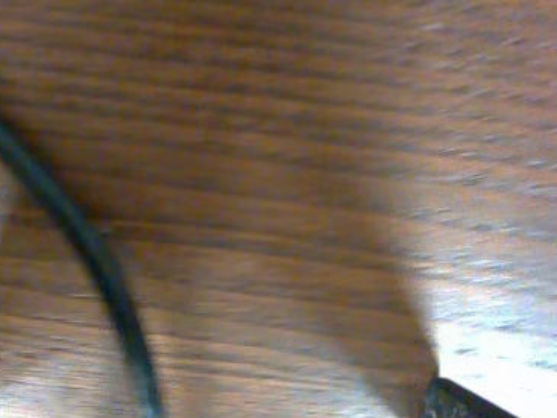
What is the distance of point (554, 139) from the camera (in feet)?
0.30

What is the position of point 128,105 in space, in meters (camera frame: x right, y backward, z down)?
(-0.026, -0.082, -0.018)

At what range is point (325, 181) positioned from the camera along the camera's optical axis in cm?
8.9

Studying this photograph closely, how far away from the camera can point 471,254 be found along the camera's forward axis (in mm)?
96

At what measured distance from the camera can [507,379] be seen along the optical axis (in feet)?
0.34

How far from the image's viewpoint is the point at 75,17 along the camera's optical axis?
7.7 cm

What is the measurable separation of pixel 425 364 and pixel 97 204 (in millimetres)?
71

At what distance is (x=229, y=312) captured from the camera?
0.10m

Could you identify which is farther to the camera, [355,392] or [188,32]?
[355,392]

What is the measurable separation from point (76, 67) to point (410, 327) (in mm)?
78

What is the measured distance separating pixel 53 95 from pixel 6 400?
66 millimetres

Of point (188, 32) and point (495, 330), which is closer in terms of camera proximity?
point (188, 32)

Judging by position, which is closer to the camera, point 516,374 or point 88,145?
point 88,145

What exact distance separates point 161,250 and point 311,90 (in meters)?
0.04

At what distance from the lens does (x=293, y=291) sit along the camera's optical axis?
0.10 m

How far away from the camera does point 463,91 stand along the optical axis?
0.09 meters

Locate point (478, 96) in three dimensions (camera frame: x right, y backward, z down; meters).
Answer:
(0.032, -0.087, -0.018)

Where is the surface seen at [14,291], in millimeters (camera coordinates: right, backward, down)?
(-52, -89, 16)

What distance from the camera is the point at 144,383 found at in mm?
98

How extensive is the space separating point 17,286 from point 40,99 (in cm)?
3.7
